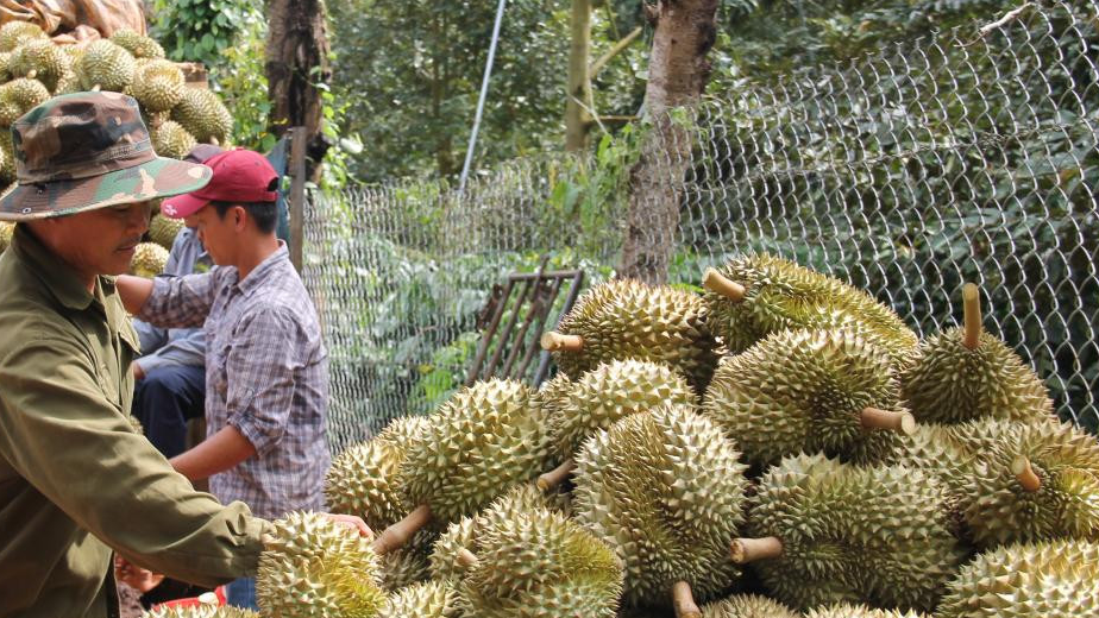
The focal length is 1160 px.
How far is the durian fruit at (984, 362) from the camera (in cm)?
210.7
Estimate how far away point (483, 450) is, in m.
2.205
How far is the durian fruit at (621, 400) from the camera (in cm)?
215.4
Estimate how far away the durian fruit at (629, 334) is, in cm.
235.4
